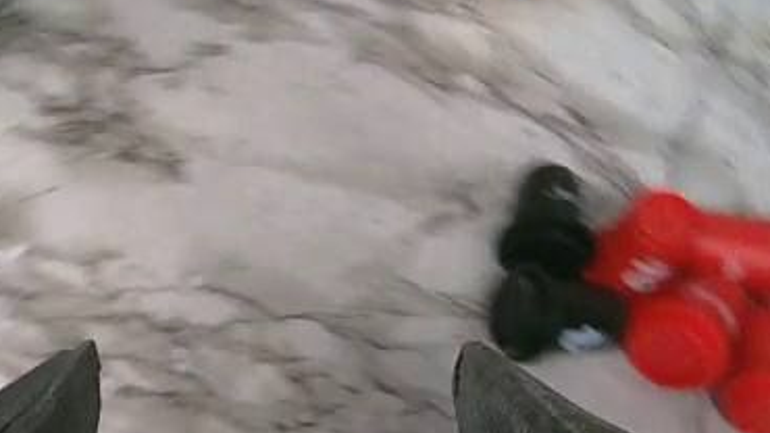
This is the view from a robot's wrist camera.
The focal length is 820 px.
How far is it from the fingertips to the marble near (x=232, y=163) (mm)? 195 millimetres.
